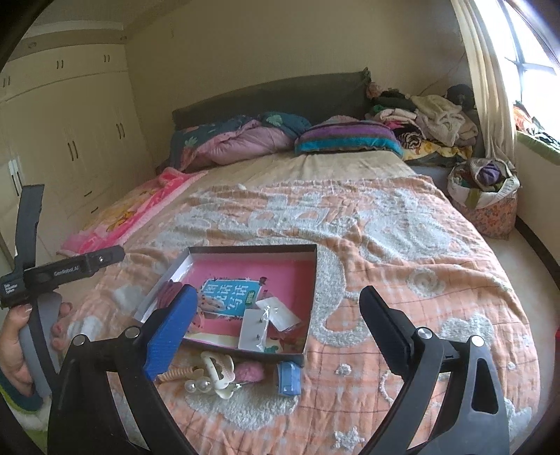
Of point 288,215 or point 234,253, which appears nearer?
point 234,253

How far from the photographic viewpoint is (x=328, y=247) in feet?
1.47

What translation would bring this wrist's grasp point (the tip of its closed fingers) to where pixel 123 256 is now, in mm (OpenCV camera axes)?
(-176, -7, 67)

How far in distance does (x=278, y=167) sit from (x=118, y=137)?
240.5 centimetres

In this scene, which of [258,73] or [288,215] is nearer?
[288,215]

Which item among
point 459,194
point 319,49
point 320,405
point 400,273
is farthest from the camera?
point 319,49

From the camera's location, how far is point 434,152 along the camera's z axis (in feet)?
3.96

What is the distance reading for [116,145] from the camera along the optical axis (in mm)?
1983

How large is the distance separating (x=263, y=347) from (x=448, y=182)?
1.61 meters

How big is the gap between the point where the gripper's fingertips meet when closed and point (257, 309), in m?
0.20

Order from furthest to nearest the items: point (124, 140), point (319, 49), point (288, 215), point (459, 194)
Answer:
1. point (124, 140)
2. point (319, 49)
3. point (459, 194)
4. point (288, 215)

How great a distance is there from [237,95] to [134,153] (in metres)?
1.62

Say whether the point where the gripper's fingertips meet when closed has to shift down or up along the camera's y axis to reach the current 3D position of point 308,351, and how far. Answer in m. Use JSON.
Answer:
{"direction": "down", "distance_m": 0.129}

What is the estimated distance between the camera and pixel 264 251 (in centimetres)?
43.8

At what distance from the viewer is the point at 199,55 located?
1.77 meters

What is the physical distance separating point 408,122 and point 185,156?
5.329 ft

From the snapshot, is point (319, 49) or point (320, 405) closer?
point (320, 405)

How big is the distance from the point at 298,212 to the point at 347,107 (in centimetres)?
162.8

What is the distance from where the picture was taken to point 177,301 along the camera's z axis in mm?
98

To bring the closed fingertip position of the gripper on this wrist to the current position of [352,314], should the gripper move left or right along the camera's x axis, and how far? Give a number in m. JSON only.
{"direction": "right", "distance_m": 0.110}

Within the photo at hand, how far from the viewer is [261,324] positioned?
0.930 feet

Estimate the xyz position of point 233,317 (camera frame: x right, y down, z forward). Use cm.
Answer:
(-7.3, 14.4, 32.8)

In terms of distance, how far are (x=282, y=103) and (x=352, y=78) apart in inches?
29.17

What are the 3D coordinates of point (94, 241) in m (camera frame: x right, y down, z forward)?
(-0.837, 0.052, 0.713)

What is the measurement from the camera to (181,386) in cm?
22.9

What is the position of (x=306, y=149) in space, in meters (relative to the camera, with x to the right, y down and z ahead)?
(0.163, -0.465, 1.177)

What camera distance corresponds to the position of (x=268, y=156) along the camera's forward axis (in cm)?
136.6
